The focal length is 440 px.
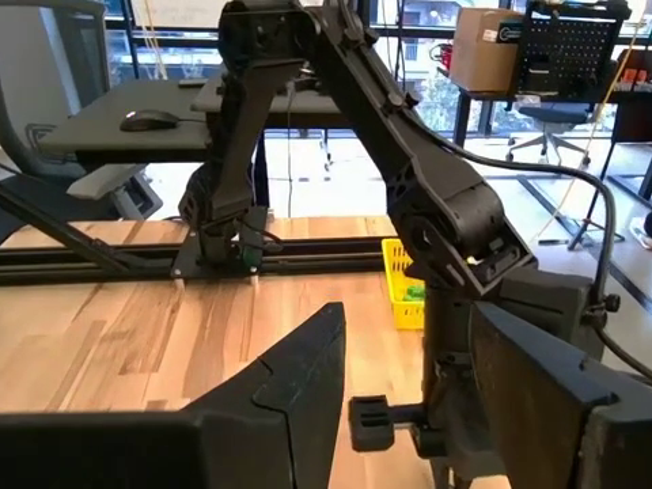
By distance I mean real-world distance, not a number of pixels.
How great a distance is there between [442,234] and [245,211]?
40.7cm

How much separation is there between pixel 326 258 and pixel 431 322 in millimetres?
389

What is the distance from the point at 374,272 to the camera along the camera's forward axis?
0.690 metres

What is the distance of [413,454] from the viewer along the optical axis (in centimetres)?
42.5

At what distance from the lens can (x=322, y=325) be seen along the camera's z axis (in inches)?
3.54

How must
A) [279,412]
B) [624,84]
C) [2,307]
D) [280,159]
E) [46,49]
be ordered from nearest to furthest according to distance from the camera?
[279,412]
[2,307]
[46,49]
[624,84]
[280,159]

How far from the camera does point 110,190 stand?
1.344 meters

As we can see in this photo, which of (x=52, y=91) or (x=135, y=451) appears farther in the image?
(x=52, y=91)

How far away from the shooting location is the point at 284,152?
11.300ft

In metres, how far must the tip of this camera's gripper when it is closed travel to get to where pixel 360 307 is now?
0.514

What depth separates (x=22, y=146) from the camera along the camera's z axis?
1597 mm

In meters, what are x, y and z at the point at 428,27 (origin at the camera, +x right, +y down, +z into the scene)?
(0.767, -1.619, 3.204)

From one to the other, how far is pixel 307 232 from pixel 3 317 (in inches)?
17.20

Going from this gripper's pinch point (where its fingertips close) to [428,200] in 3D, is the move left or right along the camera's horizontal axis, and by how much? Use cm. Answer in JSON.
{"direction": "right", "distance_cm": 4.9}

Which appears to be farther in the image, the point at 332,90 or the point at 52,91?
the point at 52,91

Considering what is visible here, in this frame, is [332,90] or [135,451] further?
[332,90]

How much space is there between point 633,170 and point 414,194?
147.44 inches

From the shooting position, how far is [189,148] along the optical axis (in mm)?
1010

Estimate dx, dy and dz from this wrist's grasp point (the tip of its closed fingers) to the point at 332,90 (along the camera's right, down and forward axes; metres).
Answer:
(-0.017, -0.140, 0.239)

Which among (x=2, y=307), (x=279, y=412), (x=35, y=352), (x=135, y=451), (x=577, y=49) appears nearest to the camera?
(x=135, y=451)

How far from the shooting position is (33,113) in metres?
1.574

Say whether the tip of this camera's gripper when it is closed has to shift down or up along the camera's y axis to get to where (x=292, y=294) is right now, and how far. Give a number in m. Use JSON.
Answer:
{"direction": "down", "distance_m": 0.053}

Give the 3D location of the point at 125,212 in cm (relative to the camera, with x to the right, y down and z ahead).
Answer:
(-61.2, -9.9, 142.1)

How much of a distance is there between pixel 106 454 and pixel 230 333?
55.8cm

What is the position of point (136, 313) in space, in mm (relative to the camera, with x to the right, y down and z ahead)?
(-251, 92, 615)

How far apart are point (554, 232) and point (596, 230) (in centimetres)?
27.8

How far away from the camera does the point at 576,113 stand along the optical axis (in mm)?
2853
